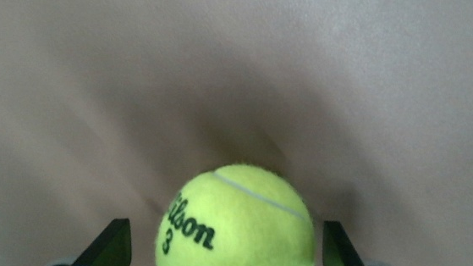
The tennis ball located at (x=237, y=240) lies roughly 4.6 cm from the fingertips.
